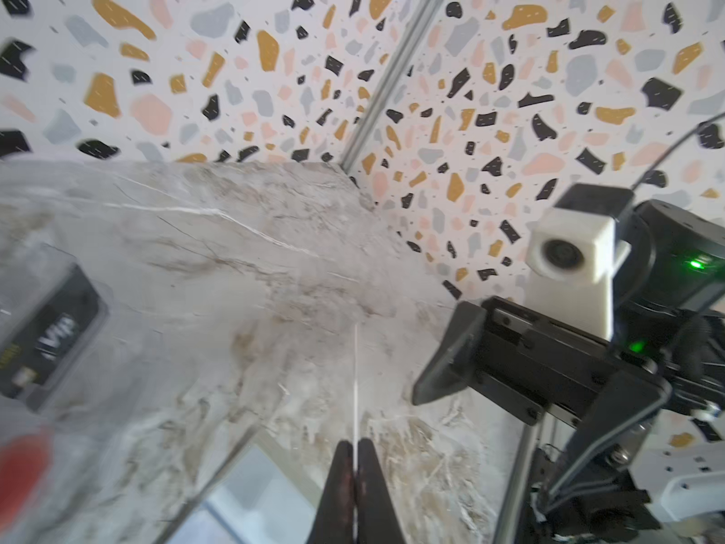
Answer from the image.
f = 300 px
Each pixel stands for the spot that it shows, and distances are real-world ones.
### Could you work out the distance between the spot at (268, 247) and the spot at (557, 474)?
0.449 m

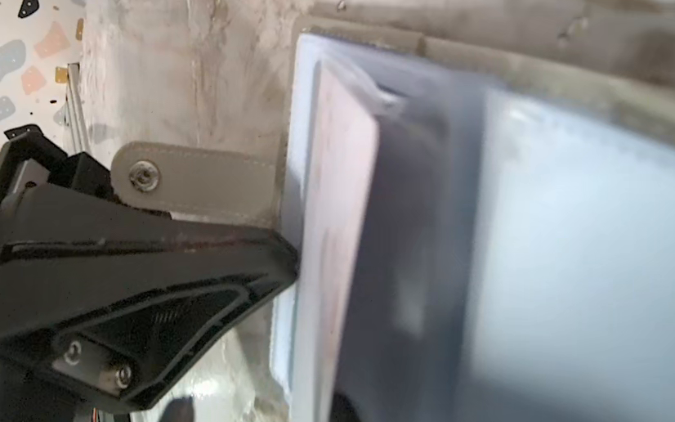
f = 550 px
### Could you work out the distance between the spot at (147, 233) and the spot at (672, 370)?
0.113 m

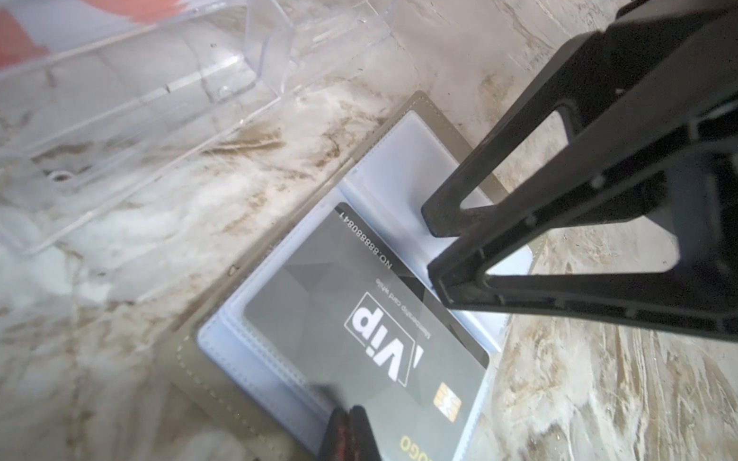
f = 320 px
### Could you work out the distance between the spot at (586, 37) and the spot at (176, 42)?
0.141 m

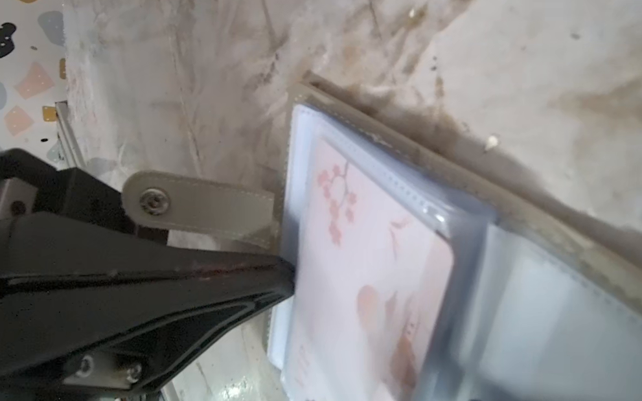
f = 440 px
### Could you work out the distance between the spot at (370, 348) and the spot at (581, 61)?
0.076 m

